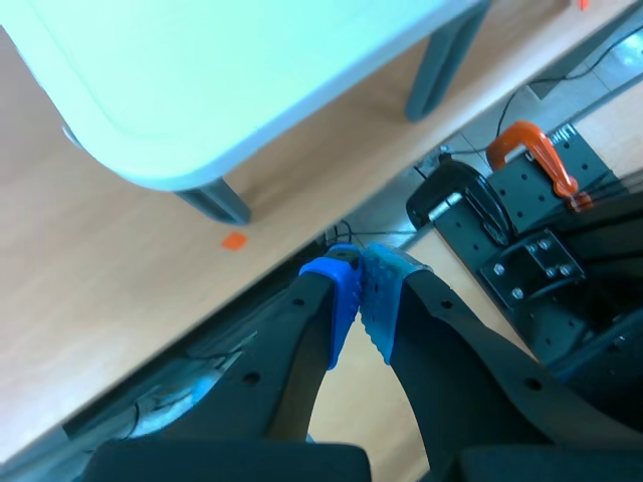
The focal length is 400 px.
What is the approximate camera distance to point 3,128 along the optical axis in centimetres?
46.4

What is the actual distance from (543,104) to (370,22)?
1158 millimetres

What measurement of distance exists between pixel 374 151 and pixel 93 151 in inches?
12.06

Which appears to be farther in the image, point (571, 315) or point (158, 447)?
point (571, 315)

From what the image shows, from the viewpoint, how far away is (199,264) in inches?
17.48

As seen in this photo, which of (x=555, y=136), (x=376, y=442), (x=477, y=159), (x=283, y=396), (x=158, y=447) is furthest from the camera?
(x=477, y=159)

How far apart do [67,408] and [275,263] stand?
0.275 m

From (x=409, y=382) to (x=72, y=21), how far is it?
27.7 centimetres

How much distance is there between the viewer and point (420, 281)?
100 mm

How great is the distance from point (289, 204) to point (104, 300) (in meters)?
0.234

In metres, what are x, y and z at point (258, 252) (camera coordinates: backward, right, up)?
(-0.445, -0.074, -0.003)

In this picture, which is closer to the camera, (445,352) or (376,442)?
(445,352)

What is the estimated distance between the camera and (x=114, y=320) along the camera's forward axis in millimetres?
437

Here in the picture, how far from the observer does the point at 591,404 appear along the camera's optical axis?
1.316 feet

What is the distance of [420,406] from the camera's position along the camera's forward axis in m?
0.096

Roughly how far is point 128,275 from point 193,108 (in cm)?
28.3

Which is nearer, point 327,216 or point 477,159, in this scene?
point 327,216

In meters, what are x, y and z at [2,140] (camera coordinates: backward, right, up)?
(-0.463, -0.382, 0.130)

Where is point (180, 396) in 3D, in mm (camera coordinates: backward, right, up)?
(-1032, -380, -386)

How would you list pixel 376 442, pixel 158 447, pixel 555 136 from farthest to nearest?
pixel 555 136
pixel 376 442
pixel 158 447

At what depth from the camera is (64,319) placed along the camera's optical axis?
437 millimetres

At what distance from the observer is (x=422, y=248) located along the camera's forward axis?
418mm

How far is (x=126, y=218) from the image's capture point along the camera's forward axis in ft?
1.478
